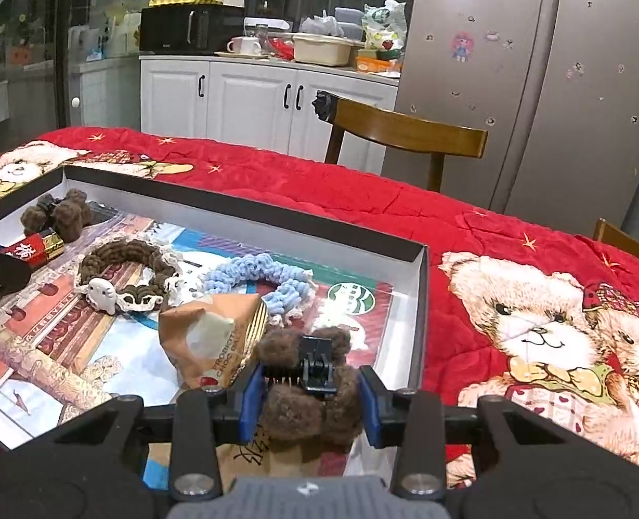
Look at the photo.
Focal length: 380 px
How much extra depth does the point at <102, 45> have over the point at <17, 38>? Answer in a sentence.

The distance from the camera to the point at <102, 45> exceeds that to the point at <17, 38> by 56 cm.

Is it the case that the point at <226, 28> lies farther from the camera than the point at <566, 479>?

Yes.

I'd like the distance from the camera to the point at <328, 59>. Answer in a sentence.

From the look of it, the point at <328, 59> is 156 cm from the camera.

